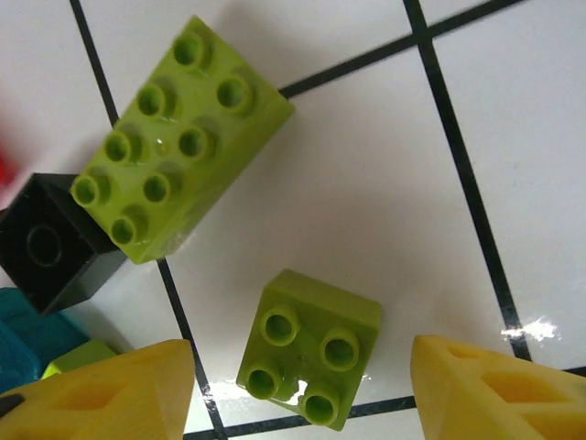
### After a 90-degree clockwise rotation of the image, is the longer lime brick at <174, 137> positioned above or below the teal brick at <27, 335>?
Below

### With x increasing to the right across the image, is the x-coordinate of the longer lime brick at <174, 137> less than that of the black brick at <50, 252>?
No

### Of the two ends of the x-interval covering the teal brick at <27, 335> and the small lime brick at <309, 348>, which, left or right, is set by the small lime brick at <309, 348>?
Right

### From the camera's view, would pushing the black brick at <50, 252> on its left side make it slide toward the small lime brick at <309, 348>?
Yes

